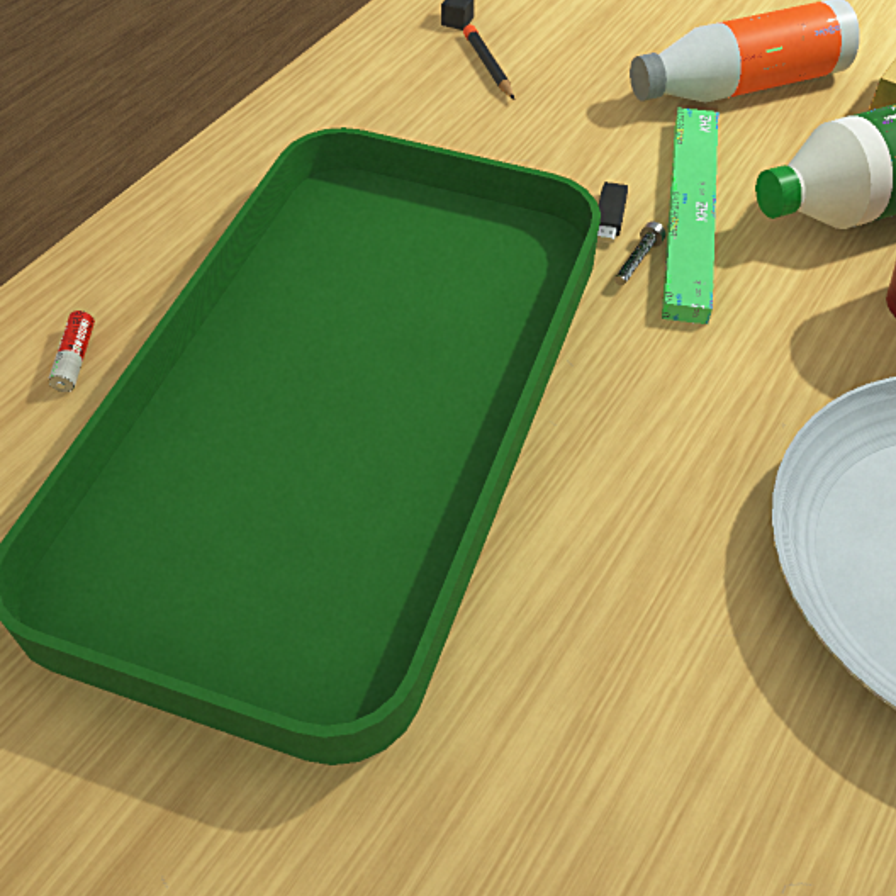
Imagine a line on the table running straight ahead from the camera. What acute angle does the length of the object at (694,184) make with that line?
10 degrees.
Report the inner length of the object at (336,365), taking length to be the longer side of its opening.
14.7 in.
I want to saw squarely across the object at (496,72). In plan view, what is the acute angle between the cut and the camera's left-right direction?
19 degrees.
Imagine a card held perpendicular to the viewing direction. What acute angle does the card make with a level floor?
37 degrees.
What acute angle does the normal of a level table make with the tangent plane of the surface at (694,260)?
90 degrees.
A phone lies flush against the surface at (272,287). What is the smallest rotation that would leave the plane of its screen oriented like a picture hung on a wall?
90 degrees.
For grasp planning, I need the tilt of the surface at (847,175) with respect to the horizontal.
55 degrees.
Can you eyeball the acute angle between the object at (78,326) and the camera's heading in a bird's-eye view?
2 degrees.
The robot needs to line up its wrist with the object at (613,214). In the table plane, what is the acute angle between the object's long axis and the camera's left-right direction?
77 degrees.
